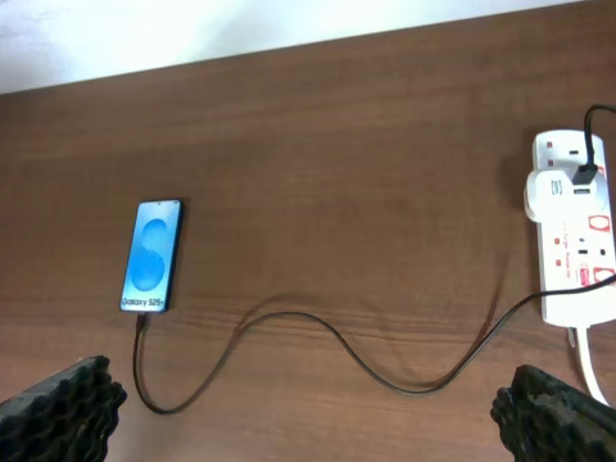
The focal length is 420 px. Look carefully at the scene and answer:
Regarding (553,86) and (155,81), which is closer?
(553,86)

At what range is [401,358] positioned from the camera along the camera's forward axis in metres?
0.450

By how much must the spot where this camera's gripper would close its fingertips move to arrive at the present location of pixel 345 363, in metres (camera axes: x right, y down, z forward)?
(0.042, 0.114, 0.371)

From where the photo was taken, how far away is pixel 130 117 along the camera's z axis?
681 mm

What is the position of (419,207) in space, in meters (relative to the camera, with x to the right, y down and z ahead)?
(0.133, -0.028, 0.495)

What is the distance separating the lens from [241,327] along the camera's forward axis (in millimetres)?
514

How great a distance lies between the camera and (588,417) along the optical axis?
0.224ft

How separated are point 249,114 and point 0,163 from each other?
0.482 metres

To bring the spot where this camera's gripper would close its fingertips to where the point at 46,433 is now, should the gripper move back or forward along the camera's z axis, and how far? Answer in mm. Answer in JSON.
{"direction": "back", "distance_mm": 21}

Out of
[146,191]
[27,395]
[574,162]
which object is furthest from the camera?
[146,191]

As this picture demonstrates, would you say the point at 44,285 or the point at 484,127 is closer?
the point at 484,127

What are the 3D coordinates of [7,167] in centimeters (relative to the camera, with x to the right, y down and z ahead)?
(-52.9, -11.2, 73.2)

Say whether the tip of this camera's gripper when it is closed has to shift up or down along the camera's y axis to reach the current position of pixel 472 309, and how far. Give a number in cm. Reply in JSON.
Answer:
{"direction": "down", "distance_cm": 5.0}

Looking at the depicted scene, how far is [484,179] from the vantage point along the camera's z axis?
0.482 m

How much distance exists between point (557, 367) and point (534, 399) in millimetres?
392

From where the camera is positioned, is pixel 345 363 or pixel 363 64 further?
pixel 363 64

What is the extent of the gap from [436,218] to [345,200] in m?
0.113

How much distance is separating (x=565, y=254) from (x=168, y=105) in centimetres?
58.6

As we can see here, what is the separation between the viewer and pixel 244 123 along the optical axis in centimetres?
60.9

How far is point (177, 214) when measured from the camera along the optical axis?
1.910 ft

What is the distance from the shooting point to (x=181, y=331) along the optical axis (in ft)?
1.761

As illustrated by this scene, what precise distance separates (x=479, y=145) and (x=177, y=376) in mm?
466

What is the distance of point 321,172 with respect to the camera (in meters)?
0.548

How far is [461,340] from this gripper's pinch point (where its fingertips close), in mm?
388

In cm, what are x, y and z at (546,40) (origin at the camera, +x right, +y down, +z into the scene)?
(29.9, -23.9, 51.3)

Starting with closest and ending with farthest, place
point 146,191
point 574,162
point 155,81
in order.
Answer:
point 574,162
point 146,191
point 155,81

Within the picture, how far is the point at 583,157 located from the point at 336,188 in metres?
0.274
